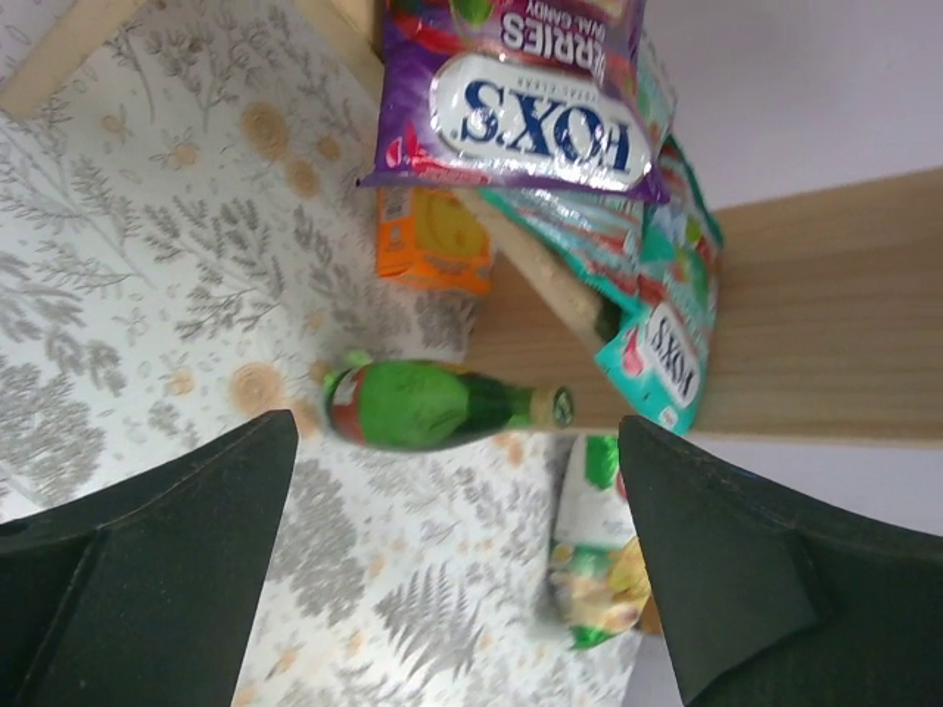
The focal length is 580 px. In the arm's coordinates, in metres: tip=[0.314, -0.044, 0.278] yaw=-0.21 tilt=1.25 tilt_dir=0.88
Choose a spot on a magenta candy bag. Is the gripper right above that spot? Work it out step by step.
Magenta candy bag: pixel (509, 92)
Where the gripper would land: (57, 425)
Offset right in the picture ≈ 0.035 m
Offset up in the picture ≈ 0.112 m
Picture right, in the arm's axes = (cos(yaw), sin(yaw)) = (cos(-0.21), sin(-0.21)) = (0.978, -0.208)
Picture up, in the arm's axes = (-sin(yaw), cos(yaw)) = (0.208, 0.978)
Move = offset right × picture right + offset up × picture up = 0.035 × (0.978, -0.208) + 0.112 × (0.208, 0.978) = (0.058, 0.102) m
Goal = tip + move = (0.314, -0.044) + (0.058, 0.102) = (0.372, 0.058) m
Length of the move = √(0.058² + 0.102²) = 0.117 m
Lined up (within 0.02 m)? 0.117 ≥ 0.02, so no
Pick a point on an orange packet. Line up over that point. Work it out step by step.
Orange packet: pixel (433, 246)
Where the gripper would land: (57, 425)
Offset right in the picture ≈ 0.241 m
Offset up in the picture ≈ 0.149 m
Picture right, in the arm's axes = (cos(yaw), sin(yaw)) = (cos(-0.21), sin(-0.21)) = (0.978, -0.208)
Picture up, in the arm's axes = (-sin(yaw), cos(yaw)) = (0.208, 0.978)
Move = offset right × picture right + offset up × picture up = 0.241 × (0.978, -0.208) + 0.149 × (0.208, 0.978) = (0.267, 0.096) m
Goal = tip + move = (0.314, -0.044) + (0.267, 0.096) = (0.581, 0.052) m
Length of the move = √(0.267² + 0.096²) = 0.284 m
Lined up before the move (within 0.02 m)? 0.284 ≥ 0.02, so no
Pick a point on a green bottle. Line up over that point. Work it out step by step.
Green bottle: pixel (407, 405)
Where the gripper would land: (57, 425)
Offset right in the picture ≈ 0.169 m
Offset up in the picture ≈ 0.014 m
Picture right, in the arm's axes = (cos(yaw), sin(yaw)) = (cos(-0.21), sin(-0.21)) = (0.978, -0.208)
Picture up, in the arm's axes = (-sin(yaw), cos(yaw)) = (0.208, 0.978)
Move = offset right × picture right + offset up × picture up = 0.169 × (0.978, -0.208) + 0.014 × (0.208, 0.978) = (0.168, -0.021) m
Goal = tip + move = (0.314, -0.044) + (0.168, -0.021) = (0.482, -0.065) m
Length of the move = √(0.168² + (-0.021)²) = 0.169 m
Lined up before the move (within 0.02 m)? 0.169 ≥ 0.02, so no
